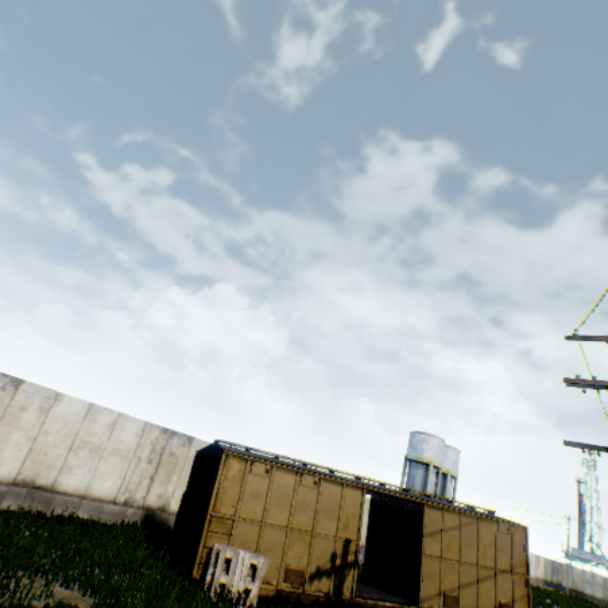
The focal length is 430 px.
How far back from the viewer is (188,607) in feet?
33.0

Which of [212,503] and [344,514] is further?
[344,514]

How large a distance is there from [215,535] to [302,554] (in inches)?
111

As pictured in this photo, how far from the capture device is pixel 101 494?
51.3 feet

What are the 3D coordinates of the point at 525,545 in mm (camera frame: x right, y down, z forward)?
(8517, 9281, 17407)

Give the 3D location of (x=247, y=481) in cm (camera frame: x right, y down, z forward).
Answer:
(-171, 529, 1317)

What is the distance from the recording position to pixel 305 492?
13.9 meters

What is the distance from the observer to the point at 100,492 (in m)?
15.6

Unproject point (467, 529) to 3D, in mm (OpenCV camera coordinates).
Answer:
(5936, 8187, 16382)

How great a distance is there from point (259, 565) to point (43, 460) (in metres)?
7.78

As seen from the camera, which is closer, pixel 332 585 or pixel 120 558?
pixel 120 558

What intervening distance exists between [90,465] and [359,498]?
9.36m

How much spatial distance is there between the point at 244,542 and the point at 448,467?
1956 inches

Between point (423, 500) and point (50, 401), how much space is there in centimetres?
1326

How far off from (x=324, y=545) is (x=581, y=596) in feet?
226

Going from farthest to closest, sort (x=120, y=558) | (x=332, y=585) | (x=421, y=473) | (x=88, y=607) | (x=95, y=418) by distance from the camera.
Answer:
(x=421, y=473) > (x=95, y=418) > (x=332, y=585) > (x=120, y=558) > (x=88, y=607)

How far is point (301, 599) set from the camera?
12951mm

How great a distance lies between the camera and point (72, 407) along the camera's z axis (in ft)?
48.7

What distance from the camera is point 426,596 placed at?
14.9m

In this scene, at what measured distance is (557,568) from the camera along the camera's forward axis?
64.7 m

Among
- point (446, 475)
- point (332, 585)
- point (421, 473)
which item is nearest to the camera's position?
point (332, 585)

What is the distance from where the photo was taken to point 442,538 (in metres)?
15.7

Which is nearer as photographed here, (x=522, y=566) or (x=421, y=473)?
(x=522, y=566)
